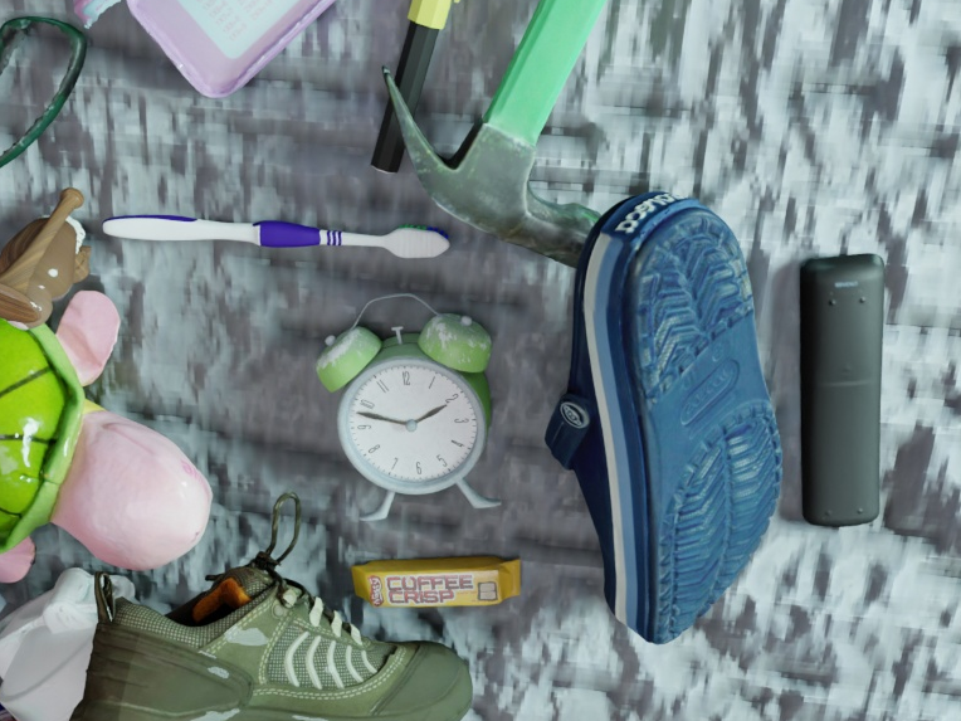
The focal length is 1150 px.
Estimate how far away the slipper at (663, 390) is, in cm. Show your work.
Edges: (614, 204), (694, 623)
Real size across the line of sight ≈ 21.5 cm
Size in pixels = √((694 − 614)² + (623 − 204)²) = 427 px
Distance = focal length × real size ÷ size in pixels = 1150 × 21.5 ÷ 427 = 57.9 cm
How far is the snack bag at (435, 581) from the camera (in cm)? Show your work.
Edges: (353, 586), (521, 579)
Real size across the line of sight ≈ 9.8 cm
Size in pixels = √((521 − 353)² + (586 − 579)²) = 168 px
Distance = focal length × real size ÷ size in pixels = 1150 × 9.8 ÷ 168 = 67.1 cm
